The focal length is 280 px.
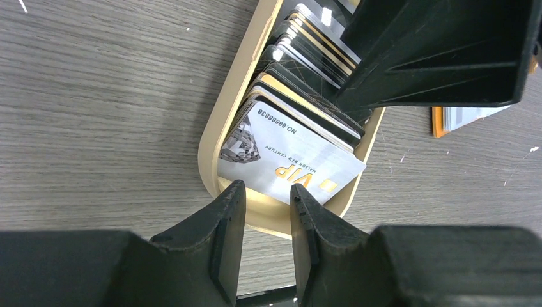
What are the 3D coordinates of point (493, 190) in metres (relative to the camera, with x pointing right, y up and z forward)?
(0.300, -0.048, 0.369)

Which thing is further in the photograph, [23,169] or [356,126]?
[356,126]

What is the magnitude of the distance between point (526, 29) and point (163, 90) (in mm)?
166

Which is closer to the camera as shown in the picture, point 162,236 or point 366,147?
point 162,236

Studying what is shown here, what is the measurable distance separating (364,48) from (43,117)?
0.601 ft

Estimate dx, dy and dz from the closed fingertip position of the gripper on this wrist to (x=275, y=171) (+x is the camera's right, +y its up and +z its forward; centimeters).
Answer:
(0.5, 0.8, 1.8)

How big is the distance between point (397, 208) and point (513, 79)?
18.9cm

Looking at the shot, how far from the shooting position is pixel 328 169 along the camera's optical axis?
0.174 metres

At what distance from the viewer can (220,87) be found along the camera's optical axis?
17.7 centimetres

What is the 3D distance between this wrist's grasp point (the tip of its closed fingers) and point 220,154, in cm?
3.2

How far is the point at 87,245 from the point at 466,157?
0.388m

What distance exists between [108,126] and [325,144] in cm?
12.3

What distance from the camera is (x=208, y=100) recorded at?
0.175 metres

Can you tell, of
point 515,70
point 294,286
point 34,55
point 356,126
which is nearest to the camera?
point 515,70

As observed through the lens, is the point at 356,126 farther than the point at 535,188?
No

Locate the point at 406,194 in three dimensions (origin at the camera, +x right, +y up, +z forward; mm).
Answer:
(139, -40, 283)

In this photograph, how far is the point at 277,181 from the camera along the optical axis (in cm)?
17.2

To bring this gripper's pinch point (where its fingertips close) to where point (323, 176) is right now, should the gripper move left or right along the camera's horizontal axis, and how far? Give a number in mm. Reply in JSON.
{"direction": "right", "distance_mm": 36}

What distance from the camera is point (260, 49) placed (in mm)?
139

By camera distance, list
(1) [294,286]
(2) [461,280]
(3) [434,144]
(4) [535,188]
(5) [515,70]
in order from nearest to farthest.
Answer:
(2) [461,280] → (5) [515,70] → (1) [294,286] → (3) [434,144] → (4) [535,188]

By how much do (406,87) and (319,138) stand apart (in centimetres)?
5.3

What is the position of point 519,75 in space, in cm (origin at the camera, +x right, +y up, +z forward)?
(9.9, 3.2, 10.9)

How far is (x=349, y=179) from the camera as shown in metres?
0.179

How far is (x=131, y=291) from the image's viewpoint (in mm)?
35

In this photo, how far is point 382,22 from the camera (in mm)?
155

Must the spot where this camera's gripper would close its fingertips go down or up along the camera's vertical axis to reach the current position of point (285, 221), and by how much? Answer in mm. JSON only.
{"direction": "down", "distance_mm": 25}

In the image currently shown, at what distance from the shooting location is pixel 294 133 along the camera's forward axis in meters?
0.158
